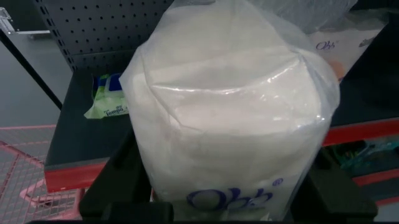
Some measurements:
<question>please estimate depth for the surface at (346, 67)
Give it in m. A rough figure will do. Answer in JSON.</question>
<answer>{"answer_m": 0.48}</answer>
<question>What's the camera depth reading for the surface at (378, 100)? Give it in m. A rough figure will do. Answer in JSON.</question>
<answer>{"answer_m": 0.49}</answer>
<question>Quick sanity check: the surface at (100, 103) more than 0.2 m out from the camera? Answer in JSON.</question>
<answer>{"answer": true}</answer>
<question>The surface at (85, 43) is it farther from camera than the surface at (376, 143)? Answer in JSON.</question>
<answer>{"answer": false}</answer>
